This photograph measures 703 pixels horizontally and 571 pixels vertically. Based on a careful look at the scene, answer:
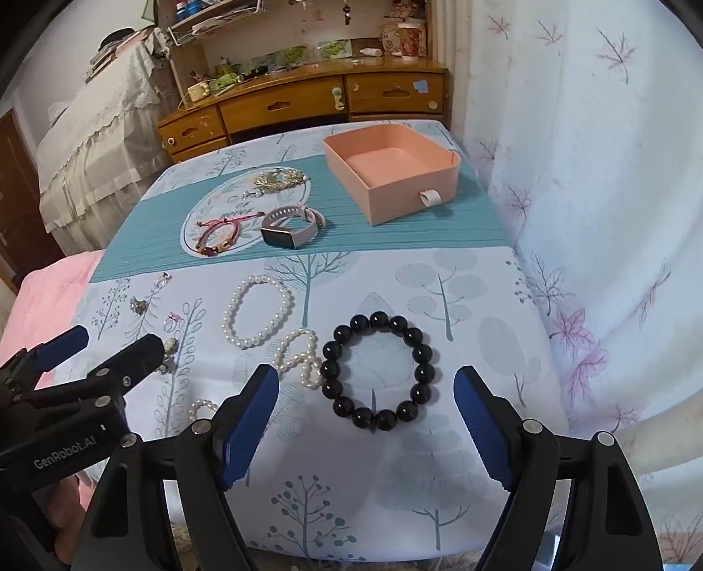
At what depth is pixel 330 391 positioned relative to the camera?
7.35 inches

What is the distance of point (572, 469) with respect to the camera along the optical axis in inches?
1.95

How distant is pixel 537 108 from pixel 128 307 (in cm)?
67.2

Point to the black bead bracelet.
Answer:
[377, 369]

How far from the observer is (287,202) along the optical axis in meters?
0.354

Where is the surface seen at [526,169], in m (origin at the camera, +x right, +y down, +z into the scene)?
(0.338, -0.232, 0.433)

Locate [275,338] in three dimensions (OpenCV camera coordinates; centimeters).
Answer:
(-6.6, 4.5, 23.1)

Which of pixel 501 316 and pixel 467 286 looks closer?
pixel 501 316

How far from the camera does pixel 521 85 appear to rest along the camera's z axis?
32.0 centimetres

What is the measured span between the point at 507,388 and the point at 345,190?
29.4 cm

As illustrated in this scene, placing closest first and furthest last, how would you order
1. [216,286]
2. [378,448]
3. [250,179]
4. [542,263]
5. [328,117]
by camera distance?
1. [378,448]
2. [216,286]
3. [542,263]
4. [250,179]
5. [328,117]

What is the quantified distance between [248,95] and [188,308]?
0.939m

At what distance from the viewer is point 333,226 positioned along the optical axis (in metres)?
0.309

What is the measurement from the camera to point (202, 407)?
198 mm

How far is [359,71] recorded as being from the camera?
0.737m

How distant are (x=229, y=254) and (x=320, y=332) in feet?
0.526

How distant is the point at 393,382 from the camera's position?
19.5cm

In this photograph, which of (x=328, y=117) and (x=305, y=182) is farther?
(x=328, y=117)

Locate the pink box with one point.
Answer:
(390, 178)
